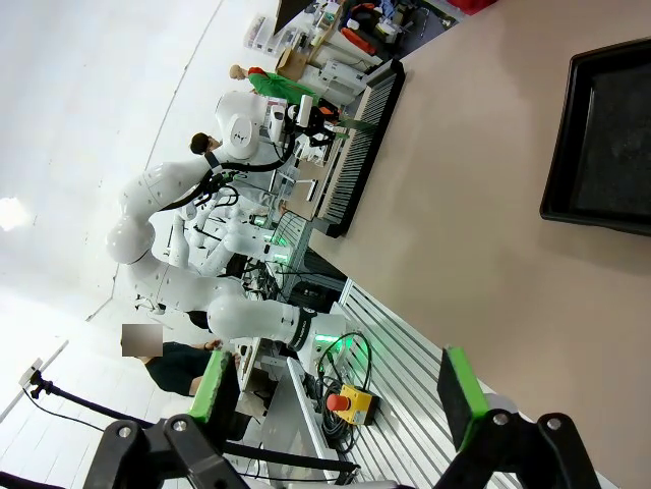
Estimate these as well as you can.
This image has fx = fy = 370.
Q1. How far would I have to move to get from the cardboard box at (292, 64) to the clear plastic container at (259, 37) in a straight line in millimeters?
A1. 740 mm

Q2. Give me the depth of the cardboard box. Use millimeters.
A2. 4510 mm

